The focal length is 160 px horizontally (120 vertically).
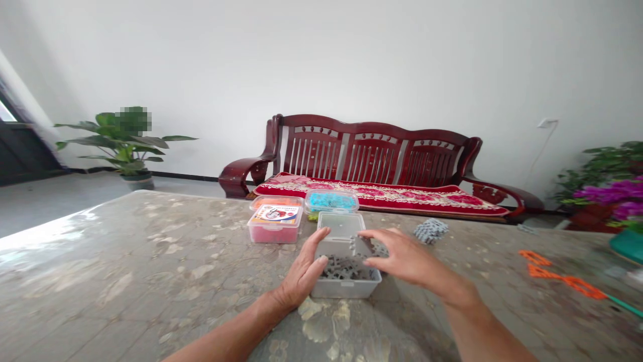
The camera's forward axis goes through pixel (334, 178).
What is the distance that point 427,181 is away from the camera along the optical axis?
55.59 inches

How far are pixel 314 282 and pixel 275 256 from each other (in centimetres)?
16.3

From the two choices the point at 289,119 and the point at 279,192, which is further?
the point at 289,119

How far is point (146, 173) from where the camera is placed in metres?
1.410

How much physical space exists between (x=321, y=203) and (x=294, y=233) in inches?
5.22

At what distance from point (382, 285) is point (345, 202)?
264mm

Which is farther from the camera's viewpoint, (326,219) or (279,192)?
(279,192)

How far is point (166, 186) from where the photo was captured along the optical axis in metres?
1.639

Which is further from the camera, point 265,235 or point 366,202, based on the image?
point 366,202

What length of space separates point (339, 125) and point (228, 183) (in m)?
0.950

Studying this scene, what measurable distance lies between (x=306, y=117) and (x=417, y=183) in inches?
47.36

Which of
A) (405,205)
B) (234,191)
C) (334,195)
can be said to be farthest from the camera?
(405,205)

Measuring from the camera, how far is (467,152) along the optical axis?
1.321 m

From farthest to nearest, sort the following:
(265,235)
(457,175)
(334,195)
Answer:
(457,175)
(334,195)
(265,235)

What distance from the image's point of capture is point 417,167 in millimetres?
1383

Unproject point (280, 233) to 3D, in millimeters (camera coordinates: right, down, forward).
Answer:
(-134, 182, 394)

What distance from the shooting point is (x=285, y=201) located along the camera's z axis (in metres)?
0.540

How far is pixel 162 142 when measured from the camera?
1.136 m

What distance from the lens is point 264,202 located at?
525 millimetres

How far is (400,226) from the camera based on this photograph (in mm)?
554

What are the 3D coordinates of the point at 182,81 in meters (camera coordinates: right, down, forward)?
(-1.490, -1.268, 1.552)

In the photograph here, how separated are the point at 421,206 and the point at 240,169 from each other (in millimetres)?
1066

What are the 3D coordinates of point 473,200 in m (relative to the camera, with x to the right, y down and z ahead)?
(1.064, 0.217, 1.207)
